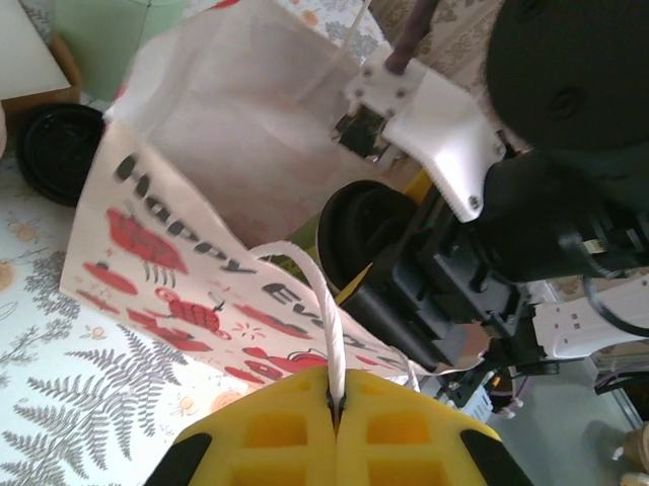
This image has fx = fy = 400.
Prompt: Would it be wrong to say the black lid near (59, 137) is in the right half of the picture?
Response: yes

Prompt: In an image editor, if I drag the gripper horizontally until it overlaps the black lid, which direction, right or left, do I drag?
Response: left

